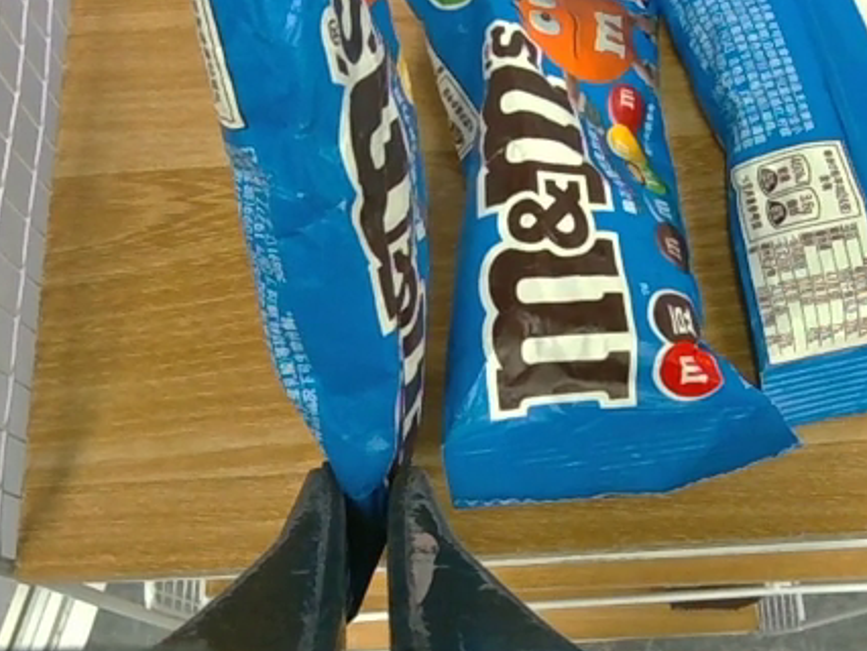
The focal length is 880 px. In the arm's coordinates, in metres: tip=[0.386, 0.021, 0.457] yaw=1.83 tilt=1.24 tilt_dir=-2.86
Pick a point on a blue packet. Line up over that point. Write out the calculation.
Blue packet: at (599, 407)
Where the gripper would land: (371, 484)
Gap right in the picture ≈ 0.041 m
Gap up in the picture ≈ 0.016 m
Picture right, in the arm's axes = (cos(yaw), sin(yaw)) = (cos(1.83), sin(1.83)) = (-0.256, 0.967)
Picture up, in the arm's axes = (-sin(yaw), cos(yaw)) = (-0.967, -0.256)
Move = gap right × picture right + gap up × picture up = 0.041 × (-0.256, 0.967) + 0.016 × (-0.967, -0.256) = (-0.026, 0.036) m
Goal = tip + move = (0.386, 0.021) + (-0.026, 0.036) = (0.360, 0.057) m
Length of the move = √((-0.026)² + 0.036²) = 0.044 m
Already lined up (within 0.02 m)? 0.044 ≥ 0.02, so no
